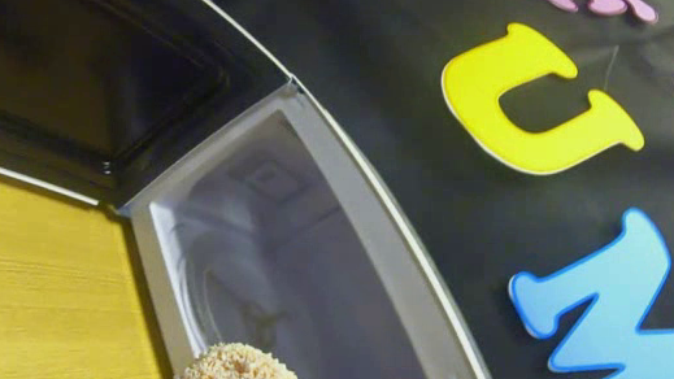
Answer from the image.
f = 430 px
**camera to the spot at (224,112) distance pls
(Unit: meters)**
Approx. 0.345m.

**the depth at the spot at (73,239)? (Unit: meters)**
Approx. 0.299m.

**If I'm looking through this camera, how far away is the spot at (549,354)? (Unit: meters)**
Approx. 0.530m.

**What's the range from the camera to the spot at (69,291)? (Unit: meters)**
Approx. 0.259m.

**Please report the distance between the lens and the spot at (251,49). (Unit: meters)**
Approx. 0.303m.

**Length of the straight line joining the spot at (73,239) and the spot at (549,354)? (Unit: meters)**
Approx. 0.644m.

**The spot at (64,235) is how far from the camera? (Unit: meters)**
Approx. 0.292m.

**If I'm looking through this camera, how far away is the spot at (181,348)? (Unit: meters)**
Approx. 0.289m.

